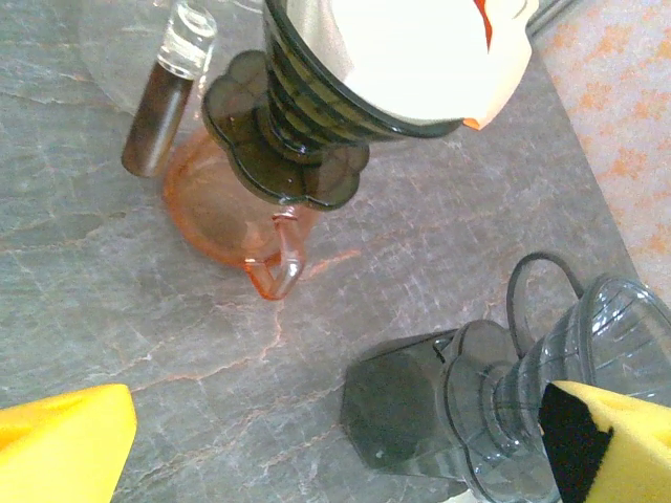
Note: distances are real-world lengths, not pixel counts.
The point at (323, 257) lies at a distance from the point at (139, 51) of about 20 centimeters.
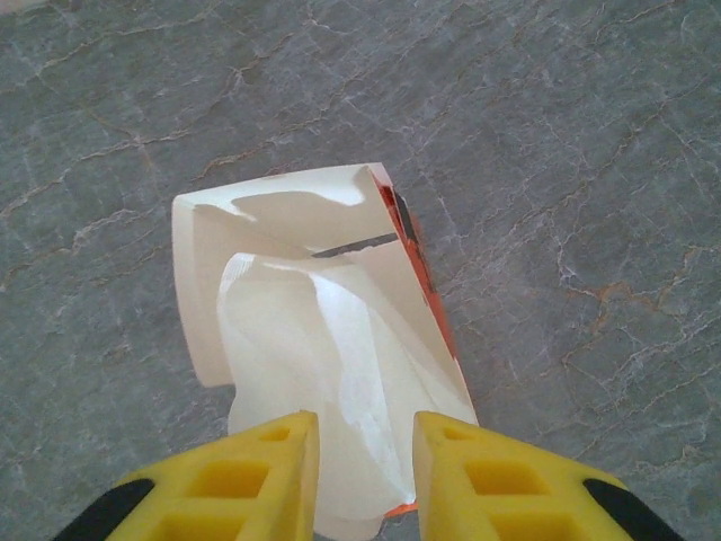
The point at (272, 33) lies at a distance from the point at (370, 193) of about 20 centimeters.
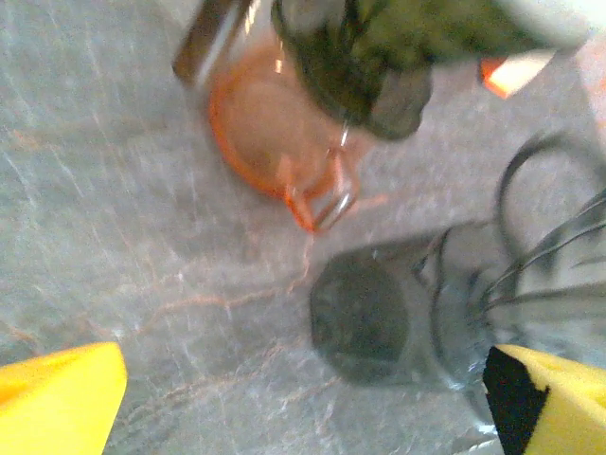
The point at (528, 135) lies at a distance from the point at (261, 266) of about 43 centimeters.
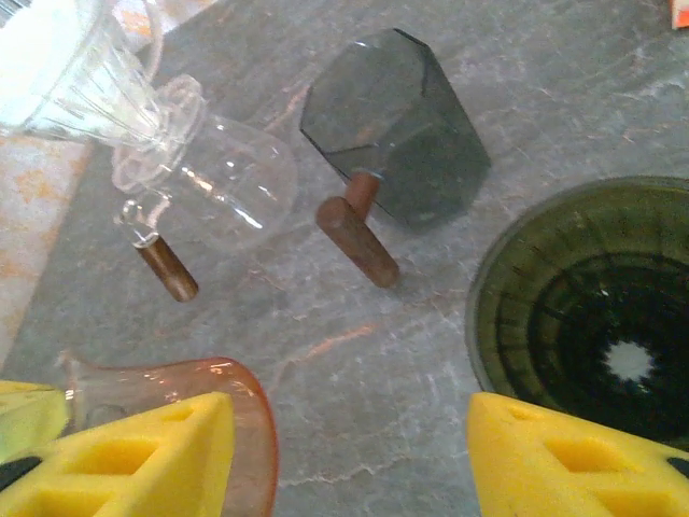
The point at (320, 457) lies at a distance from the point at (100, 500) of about 23 centimeters.
